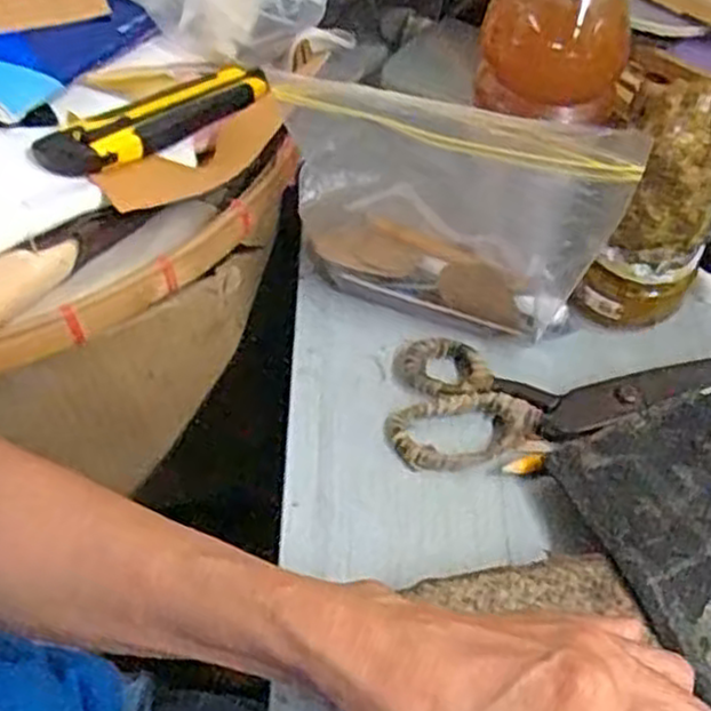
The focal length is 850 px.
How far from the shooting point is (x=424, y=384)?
0.440 m

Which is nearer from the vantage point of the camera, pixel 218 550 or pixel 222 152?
pixel 218 550

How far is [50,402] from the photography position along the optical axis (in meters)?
0.486

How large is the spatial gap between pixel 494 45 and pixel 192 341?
234 millimetres

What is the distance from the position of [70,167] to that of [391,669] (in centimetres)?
32.4

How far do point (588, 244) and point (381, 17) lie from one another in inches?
11.42

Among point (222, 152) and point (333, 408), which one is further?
point (222, 152)

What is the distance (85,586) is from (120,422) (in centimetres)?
20.3

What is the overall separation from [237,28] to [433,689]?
41.3 centimetres

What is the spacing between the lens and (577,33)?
1.252 ft

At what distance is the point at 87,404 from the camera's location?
50.1 centimetres

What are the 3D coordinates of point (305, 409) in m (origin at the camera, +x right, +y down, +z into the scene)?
(-0.025, 0.028, 0.441)

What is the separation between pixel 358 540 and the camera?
39.7 cm

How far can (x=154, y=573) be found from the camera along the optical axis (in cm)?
32.6

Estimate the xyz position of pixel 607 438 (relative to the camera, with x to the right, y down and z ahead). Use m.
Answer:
(0.125, 0.041, 0.409)

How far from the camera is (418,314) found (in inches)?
18.45

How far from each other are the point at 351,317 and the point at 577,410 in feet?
0.449

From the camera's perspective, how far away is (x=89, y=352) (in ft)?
1.557

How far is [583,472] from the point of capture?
39.4cm

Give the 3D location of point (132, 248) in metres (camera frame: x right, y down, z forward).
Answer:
(-0.107, -0.051, 0.428)

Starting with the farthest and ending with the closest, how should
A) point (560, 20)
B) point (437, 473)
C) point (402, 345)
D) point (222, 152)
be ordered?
point (222, 152) → point (402, 345) → point (437, 473) → point (560, 20)

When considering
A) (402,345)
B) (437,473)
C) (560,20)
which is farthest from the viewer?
(402,345)

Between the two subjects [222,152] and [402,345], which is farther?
[222,152]
